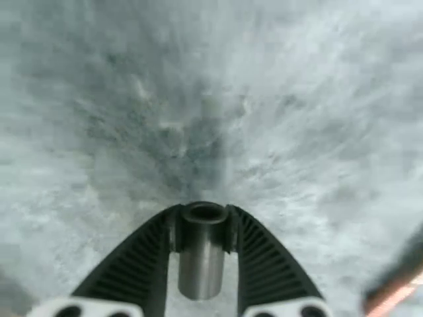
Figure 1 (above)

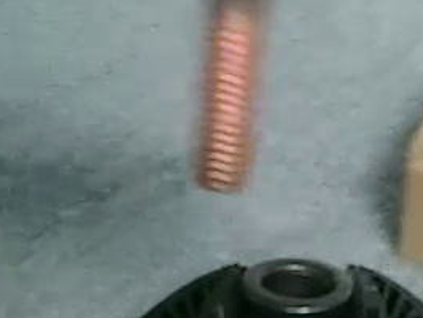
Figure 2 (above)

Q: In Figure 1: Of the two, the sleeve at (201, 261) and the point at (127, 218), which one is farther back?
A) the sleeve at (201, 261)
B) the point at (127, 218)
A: B
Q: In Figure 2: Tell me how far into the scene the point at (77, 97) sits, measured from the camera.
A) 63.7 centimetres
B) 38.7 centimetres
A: B
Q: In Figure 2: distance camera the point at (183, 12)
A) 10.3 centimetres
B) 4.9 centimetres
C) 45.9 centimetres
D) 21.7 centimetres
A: C
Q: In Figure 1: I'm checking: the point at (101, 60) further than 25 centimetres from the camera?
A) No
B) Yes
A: A
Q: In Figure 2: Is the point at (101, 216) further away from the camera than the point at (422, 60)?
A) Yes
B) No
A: B
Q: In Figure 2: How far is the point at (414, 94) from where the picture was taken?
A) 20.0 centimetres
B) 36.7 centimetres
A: B
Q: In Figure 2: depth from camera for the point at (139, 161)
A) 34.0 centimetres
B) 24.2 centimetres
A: A
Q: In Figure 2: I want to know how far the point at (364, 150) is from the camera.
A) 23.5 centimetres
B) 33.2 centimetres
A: B
